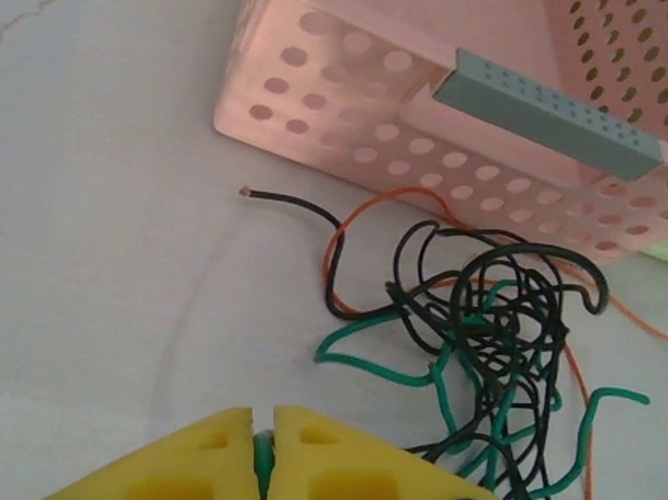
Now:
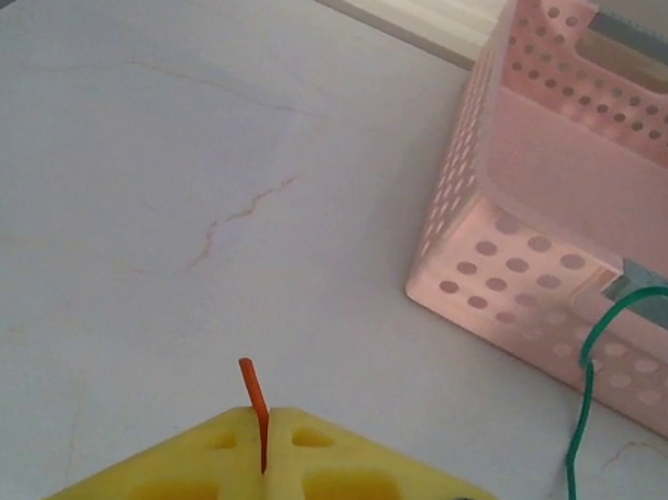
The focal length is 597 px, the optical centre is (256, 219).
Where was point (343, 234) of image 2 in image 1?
[131, 63]
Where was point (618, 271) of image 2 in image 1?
[450, 65]
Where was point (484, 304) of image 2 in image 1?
[305, 127]
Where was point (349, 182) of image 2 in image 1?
out of view
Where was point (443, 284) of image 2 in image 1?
[254, 110]
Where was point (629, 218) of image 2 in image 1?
[473, 2]
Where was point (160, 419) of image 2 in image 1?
out of view
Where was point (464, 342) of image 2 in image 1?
[290, 175]
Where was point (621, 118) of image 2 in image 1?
out of view
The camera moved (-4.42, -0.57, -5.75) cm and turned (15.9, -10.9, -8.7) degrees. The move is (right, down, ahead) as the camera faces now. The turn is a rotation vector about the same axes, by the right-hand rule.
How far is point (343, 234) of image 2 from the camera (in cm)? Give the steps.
Match in image 1: (131, 63)
Lens distortion: small
With the camera's turn undone = (131, 63) rotated by (-15.9, 10.9, 8.7) degrees = (260, 226)
Parallax in x = 260 − 343 = -83 px
Pixels from centre = 260 − 256 = 4 px
Depth = (focal length × move right − pixels from centre × move ahead) ÷ parallax = (597 × (-4.42) − 4 × (-5.75)) ÷ (-83) = (-2638.74 − (-23)) ÷ (-83) = -2615.74 ÷ (-83) = 31.5 cm
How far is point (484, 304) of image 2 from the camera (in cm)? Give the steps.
Match in image 1: (305, 127)
Lens distortion: small
With the camera's turn undone = (305, 127) rotated by (-15.9, 10.9, 8.7) degrees = (424, 311)
Parallax in x = 424 − 484 = -60 px
Pixels from centre = 424 − 256 = 168 px
Depth = (focal length × move right − pixels from centre × move ahead) ÷ parallax = (597 × (-4.42) − 168 × (-5.75)) ÷ (-60) = (-2638.74 − (-966)) ÷ (-60) = -1672.74 ÷ (-60) = 27.9 cm
